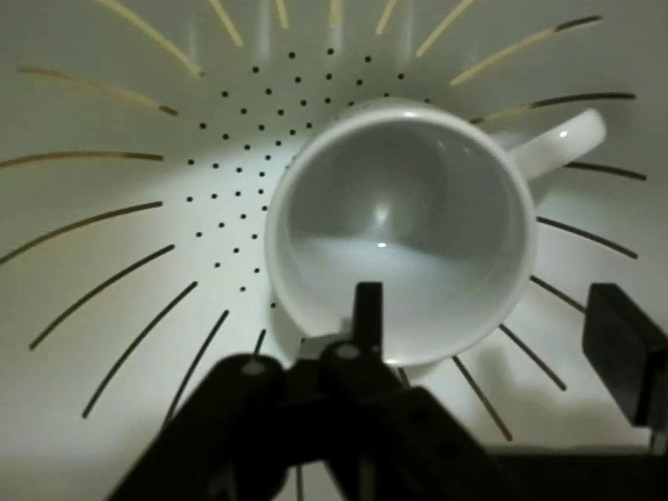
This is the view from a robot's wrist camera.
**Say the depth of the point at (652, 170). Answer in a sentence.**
The point at (652, 170) has a depth from the camera of 199 millimetres.

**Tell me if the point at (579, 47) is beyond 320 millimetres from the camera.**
No

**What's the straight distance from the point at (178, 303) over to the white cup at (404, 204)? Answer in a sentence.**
The distance from the point at (178, 303) to the white cup at (404, 204) is 109 millimetres.

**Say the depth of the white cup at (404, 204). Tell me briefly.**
The white cup at (404, 204) sits 260 millimetres from the camera.

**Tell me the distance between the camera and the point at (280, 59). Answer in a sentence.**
In this image, the depth of the point at (280, 59) is roughly 252 millimetres.

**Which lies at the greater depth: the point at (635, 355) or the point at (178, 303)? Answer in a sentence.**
In this photo, of the point at (635, 355) and the point at (178, 303), the more distant one is the point at (178, 303).

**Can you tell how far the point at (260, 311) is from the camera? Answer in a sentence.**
Along the camera's viewing axis, the point at (260, 311) is 281 millimetres out.

